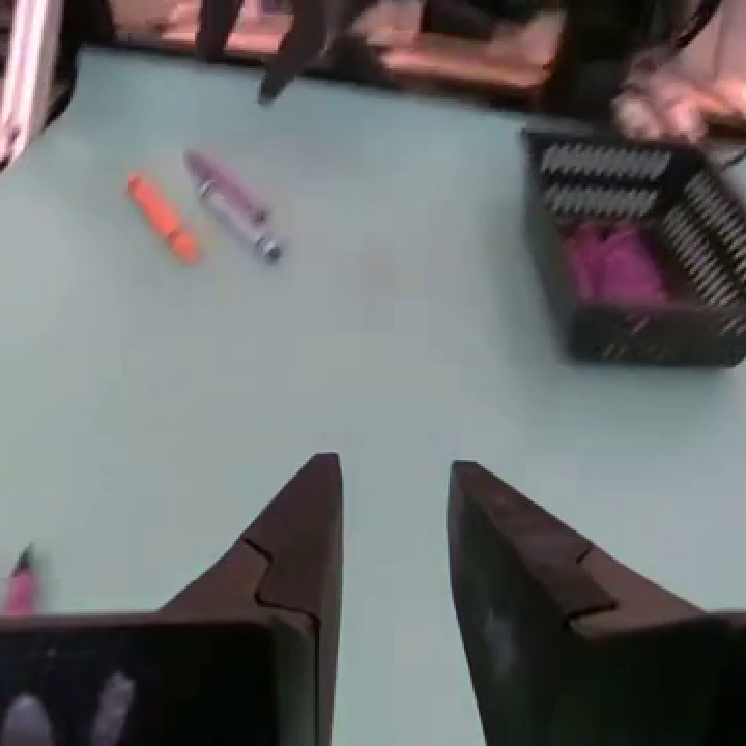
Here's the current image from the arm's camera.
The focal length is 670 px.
Using the gripper's own axes, the move from the fingertips to the orange crayon seen at (158,214) is 11.3 cm left, 0.7 cm up and 29.5 cm forward.
The gap from the gripper tips to the purple crayon seen at (206,173) is around 35.2 cm.
